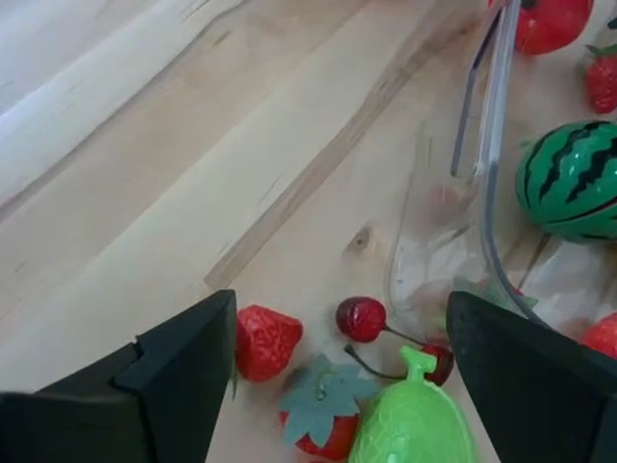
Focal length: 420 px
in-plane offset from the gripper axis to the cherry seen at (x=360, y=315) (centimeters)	1 right and 4 down
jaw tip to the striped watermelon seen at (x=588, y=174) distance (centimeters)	15
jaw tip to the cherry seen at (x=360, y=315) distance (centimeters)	8
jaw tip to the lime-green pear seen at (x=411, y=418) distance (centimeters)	8
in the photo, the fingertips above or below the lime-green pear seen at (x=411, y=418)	above
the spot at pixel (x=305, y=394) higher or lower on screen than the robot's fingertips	lower
